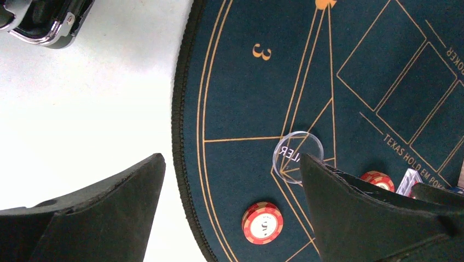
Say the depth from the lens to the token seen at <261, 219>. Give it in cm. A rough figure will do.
about 22 cm

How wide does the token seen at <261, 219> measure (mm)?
about 40 mm

